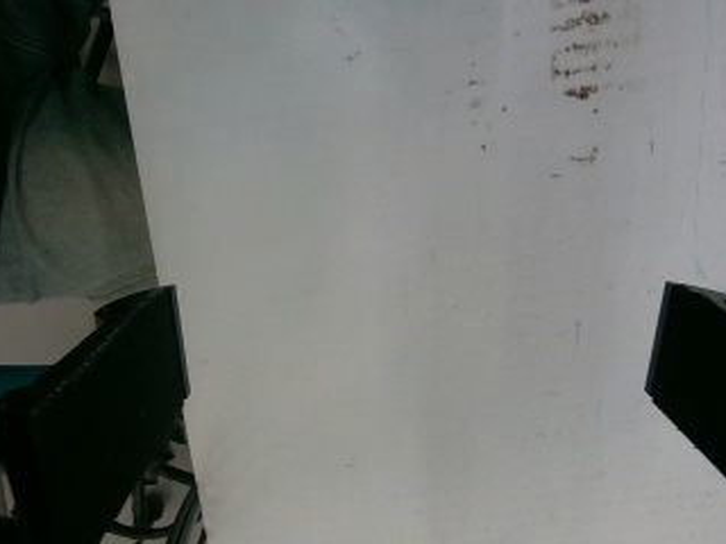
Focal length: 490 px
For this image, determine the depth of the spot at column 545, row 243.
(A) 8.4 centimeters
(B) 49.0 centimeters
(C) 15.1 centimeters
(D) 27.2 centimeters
D
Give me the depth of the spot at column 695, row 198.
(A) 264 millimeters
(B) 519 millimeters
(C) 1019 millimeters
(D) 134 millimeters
A
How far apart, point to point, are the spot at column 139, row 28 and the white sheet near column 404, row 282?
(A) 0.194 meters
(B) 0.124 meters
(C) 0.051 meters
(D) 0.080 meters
A
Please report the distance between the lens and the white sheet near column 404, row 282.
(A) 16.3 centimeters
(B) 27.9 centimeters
B
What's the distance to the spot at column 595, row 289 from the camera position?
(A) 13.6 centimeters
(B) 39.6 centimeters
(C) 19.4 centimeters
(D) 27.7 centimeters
D
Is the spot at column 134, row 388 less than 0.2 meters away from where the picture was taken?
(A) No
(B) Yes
B
